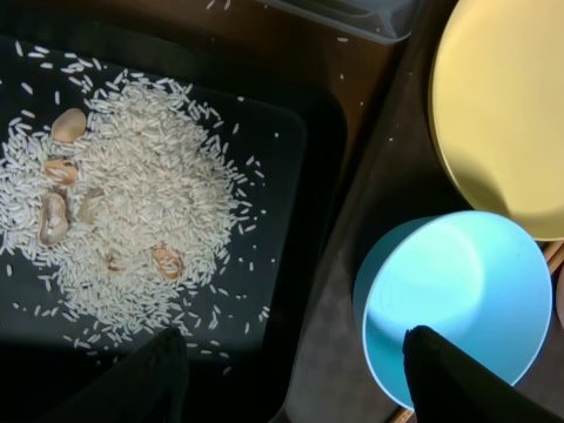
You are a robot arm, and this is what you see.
**Which of the point at x=322, y=302 or the point at x=525, y=390 is the shorter distance from the camera? Answer in a sentence.**
Looking at the point at x=322, y=302 and the point at x=525, y=390, the camera sits closer to the point at x=322, y=302.

**The point at x=558, y=39 or the point at x=309, y=253, which one's closer? Answer in a sentence.**
Checking the point at x=309, y=253 against the point at x=558, y=39, the one with less depth is the point at x=309, y=253.

**Depth estimate for the point at x=2, y=334, please. (Unit: inches) Answer in a sentence.**
The point at x=2, y=334 appears at a camera distance of 8.2 inches.

**How far into the scene is the point at x=263, y=69, counting from the camera (inches)? Answer in a sentence.**
The camera is separated from the point at x=263, y=69 by 7.1 inches.

**camera to the point at x=367, y=167 distance pls
(Unit: inches) Tell me briefly.**
The point at x=367, y=167 is at a depth of 9.2 inches.

